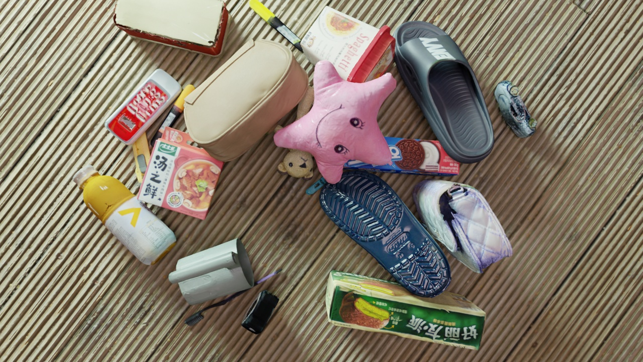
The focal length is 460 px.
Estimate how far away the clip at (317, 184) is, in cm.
78.8
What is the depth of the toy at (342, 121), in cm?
69.4
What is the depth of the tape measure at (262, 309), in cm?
76.3
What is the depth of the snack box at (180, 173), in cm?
76.0
